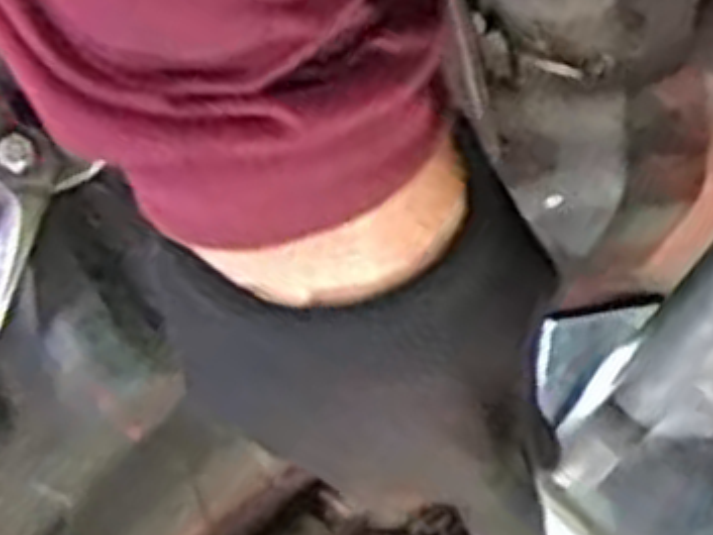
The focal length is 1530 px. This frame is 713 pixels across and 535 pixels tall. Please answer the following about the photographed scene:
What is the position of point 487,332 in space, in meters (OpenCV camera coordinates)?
(0.032, 0.016, 0.383)

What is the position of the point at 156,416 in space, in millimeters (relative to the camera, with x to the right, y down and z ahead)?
(-65, 49, 494)

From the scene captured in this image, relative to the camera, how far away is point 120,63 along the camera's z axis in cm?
33.4

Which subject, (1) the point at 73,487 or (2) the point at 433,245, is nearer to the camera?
(2) the point at 433,245

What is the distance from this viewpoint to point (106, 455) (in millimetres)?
489

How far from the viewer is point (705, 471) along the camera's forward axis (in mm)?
618

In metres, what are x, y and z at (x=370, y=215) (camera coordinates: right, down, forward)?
(0.003, -0.012, 0.362)

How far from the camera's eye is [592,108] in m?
0.526

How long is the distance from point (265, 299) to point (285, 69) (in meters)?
0.067

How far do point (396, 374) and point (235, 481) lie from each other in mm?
234

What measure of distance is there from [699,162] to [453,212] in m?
0.185

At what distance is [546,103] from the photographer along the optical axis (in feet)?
1.721

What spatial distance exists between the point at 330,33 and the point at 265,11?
1.6cm

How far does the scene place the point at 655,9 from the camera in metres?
0.537

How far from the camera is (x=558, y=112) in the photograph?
52.4 cm

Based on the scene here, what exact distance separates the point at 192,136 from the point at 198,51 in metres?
0.019

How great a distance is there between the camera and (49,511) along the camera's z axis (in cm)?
47.9

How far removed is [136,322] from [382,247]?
14.5 centimetres

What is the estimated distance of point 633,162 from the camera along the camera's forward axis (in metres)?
0.526
